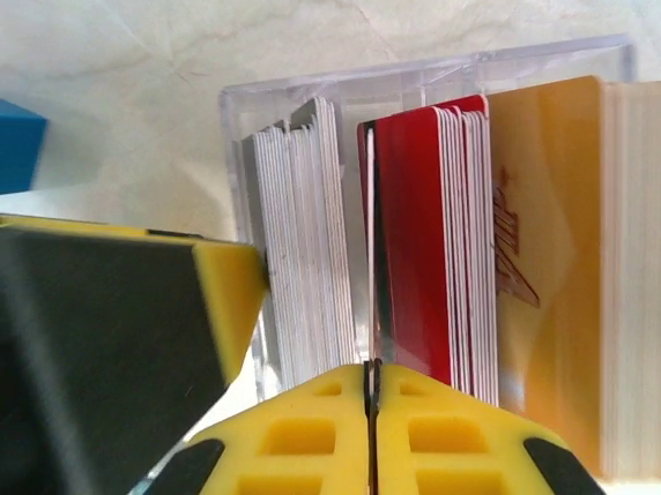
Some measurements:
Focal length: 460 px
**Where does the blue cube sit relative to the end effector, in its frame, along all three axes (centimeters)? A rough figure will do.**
left 13, up 3, forward 10

